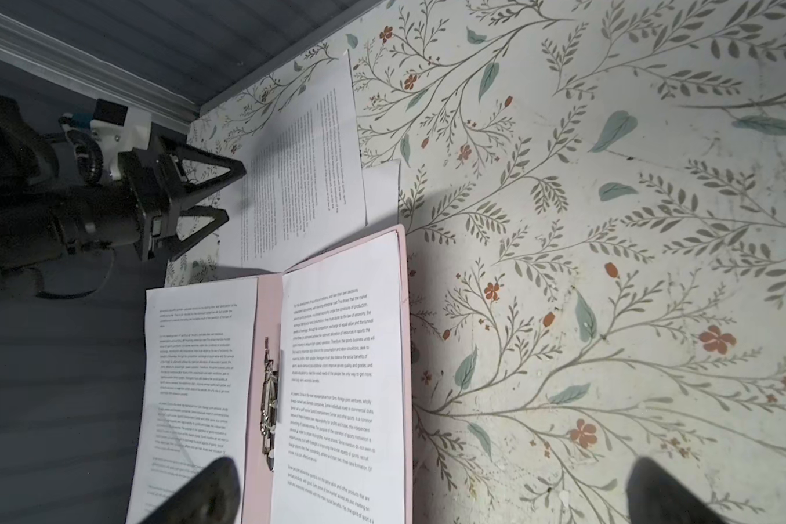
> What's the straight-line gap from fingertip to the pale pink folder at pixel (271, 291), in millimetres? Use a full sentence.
The distance separating the pale pink folder at pixel (271, 291) from the fingertips is 414 millimetres.
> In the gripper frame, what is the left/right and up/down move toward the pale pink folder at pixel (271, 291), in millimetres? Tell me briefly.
Move the gripper 190 millimetres left and 153 millimetres down.
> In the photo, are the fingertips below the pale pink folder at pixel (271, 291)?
Yes.
